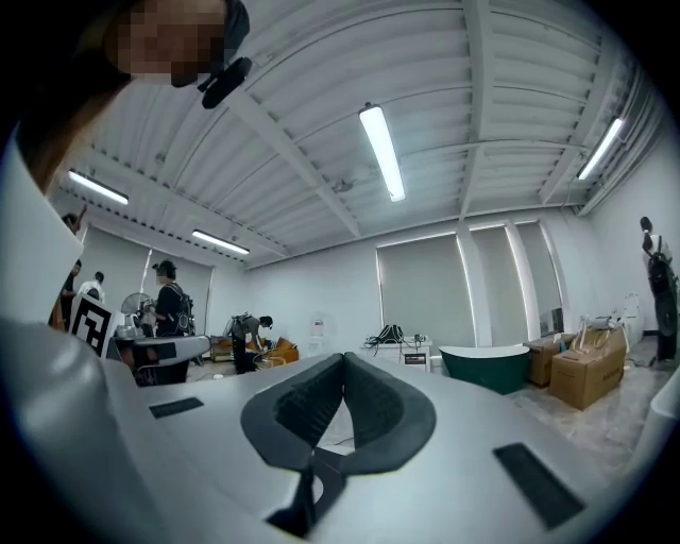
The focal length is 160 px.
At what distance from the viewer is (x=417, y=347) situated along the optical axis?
2.103 metres

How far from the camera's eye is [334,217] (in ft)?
10.526

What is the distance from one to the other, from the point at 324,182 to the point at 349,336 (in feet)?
9.834

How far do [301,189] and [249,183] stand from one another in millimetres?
846

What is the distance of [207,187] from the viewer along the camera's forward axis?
2.049m

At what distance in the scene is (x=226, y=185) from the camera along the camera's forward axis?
6.911 ft

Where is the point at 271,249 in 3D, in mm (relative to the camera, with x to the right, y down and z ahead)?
(-1806, -591, 3931)

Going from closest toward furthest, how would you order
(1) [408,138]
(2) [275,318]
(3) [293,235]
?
(1) [408,138] → (3) [293,235] → (2) [275,318]

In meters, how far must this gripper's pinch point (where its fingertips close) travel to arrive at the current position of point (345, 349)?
3.578

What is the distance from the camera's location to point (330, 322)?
3.615 metres

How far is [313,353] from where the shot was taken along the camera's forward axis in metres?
3.250

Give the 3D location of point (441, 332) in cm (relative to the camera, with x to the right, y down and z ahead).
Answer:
(190.2, 114.6, 269.9)

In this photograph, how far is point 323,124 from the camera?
1436 millimetres

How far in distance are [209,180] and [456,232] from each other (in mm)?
4701

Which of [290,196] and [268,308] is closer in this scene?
[290,196]

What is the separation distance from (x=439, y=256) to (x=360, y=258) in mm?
1733

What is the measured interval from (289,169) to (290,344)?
12.655 ft

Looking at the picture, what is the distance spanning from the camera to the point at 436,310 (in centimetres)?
284.5

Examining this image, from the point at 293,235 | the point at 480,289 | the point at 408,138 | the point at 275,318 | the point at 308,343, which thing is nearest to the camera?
the point at 408,138

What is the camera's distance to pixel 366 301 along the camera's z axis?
11.296ft

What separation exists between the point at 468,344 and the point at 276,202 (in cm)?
439.6

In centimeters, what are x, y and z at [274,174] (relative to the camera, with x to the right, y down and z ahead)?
(-99.5, -144.4, 208.2)

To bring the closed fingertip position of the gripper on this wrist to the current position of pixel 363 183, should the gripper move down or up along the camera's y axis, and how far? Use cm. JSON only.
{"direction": "up", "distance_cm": 146.2}

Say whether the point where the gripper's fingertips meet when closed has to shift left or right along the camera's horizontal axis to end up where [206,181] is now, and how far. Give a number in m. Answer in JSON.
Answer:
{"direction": "left", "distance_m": 2.143}

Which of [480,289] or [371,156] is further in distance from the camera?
[480,289]

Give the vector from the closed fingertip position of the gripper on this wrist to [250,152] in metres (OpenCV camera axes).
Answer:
(-1.189, -1.618, 1.551)

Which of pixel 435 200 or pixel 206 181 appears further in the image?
pixel 435 200
